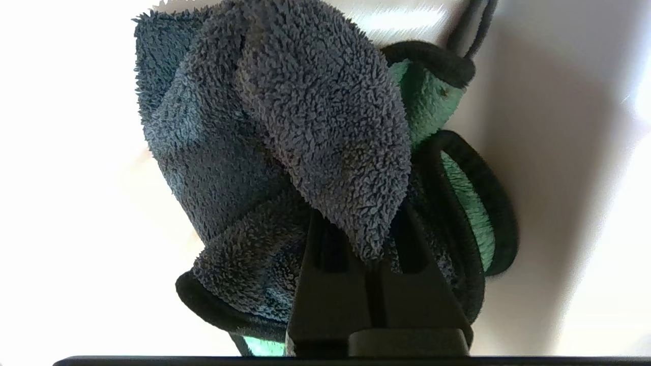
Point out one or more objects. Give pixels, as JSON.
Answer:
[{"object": "towel", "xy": [285, 132]}]

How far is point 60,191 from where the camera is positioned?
13.4 cm

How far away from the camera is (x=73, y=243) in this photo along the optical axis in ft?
0.473
